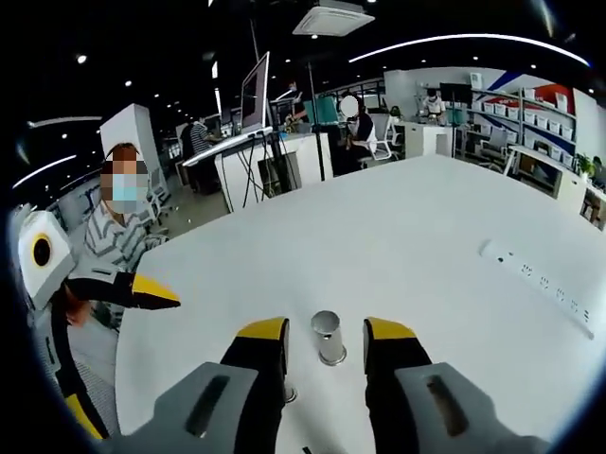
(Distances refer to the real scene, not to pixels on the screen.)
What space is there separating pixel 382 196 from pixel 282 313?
34.1 cm

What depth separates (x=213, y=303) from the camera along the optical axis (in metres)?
0.233

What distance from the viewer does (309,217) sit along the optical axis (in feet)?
1.299

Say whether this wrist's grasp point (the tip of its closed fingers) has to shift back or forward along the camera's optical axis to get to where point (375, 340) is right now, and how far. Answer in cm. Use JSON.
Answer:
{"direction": "back", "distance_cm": 4.6}

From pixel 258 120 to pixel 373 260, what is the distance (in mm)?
510

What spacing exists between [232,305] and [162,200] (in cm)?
419.3

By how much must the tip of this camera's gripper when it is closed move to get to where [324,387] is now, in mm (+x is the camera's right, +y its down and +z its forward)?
(4, 73, 9)

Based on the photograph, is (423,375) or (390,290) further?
(390,290)

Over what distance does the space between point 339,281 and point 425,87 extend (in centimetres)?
570.7

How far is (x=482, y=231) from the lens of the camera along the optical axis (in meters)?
0.271

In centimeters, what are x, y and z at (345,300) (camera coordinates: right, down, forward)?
(3.4, 7.8, 21.7)

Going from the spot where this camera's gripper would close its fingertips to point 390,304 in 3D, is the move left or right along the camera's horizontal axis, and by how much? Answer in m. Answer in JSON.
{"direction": "right", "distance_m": 0.079}

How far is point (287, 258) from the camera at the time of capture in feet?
0.971

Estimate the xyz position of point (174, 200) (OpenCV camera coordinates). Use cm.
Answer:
(-296.8, -64.5, 344.5)

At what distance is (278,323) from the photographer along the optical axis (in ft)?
0.321

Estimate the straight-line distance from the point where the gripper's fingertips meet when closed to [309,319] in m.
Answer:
0.084

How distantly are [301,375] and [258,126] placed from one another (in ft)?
1.940

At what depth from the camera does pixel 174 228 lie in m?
2.316

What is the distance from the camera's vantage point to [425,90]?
3.575m

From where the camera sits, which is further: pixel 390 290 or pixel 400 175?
pixel 400 175

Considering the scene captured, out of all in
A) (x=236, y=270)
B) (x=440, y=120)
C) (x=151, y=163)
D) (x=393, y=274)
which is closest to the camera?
(x=393, y=274)

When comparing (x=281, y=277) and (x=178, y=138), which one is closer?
(x=281, y=277)

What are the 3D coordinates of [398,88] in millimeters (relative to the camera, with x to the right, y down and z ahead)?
(2266, -3922, 4111)

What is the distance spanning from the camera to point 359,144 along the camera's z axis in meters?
2.174

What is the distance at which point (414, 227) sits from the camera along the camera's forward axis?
1.039 feet

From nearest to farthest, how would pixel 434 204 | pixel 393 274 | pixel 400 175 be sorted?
pixel 393 274 < pixel 434 204 < pixel 400 175

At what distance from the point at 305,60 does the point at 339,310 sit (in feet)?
6.430
